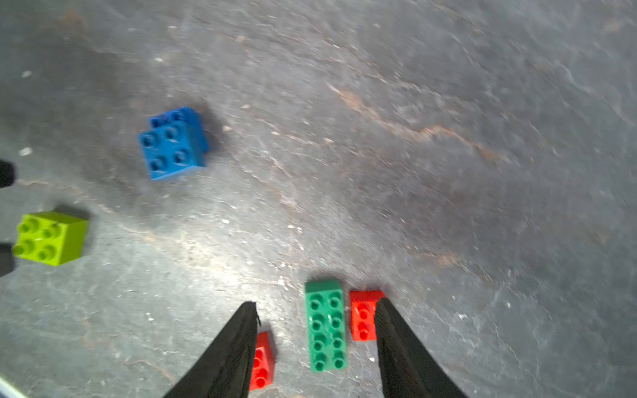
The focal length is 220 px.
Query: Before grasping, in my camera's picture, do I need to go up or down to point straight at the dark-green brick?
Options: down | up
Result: down
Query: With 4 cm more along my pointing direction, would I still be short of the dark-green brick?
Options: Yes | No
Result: Yes
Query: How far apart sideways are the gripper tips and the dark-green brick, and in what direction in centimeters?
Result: Right: 0.9 cm.
